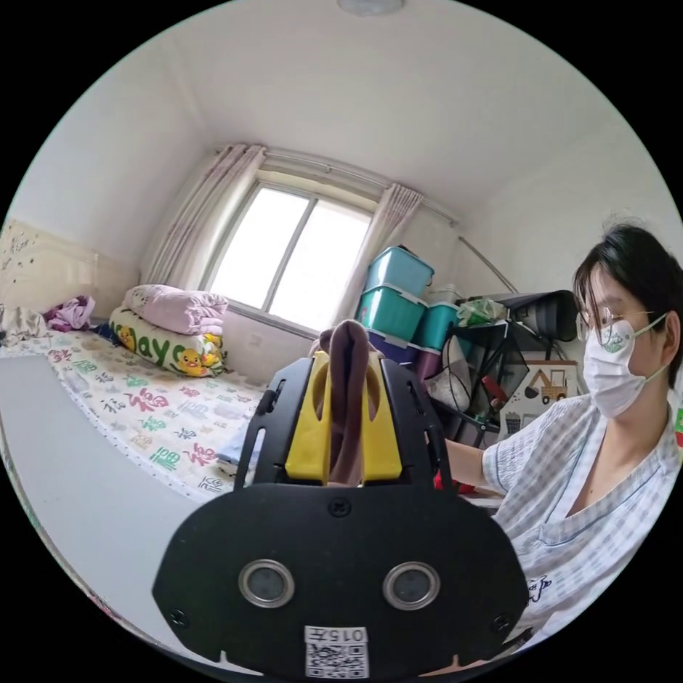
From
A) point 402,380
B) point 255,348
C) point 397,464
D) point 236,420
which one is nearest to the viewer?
point 397,464

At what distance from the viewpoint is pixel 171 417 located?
2.321 ft

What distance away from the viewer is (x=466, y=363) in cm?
116.8

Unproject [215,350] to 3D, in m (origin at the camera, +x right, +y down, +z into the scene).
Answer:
(-1.018, 0.066, 1.466)

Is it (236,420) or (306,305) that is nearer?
(236,420)

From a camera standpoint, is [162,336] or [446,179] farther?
[446,179]

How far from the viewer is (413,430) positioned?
7.3 centimetres

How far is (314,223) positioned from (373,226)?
68.9cm

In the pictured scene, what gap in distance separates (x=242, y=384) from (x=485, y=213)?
2.919 metres

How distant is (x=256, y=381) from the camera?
5.750 ft

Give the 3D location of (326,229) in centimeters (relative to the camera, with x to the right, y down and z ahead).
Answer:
(-17.0, -125.1, 210.0)

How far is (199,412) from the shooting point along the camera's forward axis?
2.875ft

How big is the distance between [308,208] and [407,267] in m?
1.484

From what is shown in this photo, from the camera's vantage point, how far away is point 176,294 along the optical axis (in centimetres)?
112.1

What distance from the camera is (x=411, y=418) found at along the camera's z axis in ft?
0.254

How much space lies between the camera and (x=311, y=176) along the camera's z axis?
1842 mm

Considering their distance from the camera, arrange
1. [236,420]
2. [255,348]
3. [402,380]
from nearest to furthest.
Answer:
[402,380], [236,420], [255,348]

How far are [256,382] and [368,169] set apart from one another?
2516 millimetres

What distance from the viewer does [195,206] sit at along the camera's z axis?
156.4 cm

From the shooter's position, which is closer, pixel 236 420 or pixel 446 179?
pixel 236 420

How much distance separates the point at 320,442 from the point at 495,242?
7.187 ft

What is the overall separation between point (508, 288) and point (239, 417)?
2087 millimetres

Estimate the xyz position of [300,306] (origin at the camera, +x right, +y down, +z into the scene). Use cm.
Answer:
(-42.9, -37.0, 209.5)
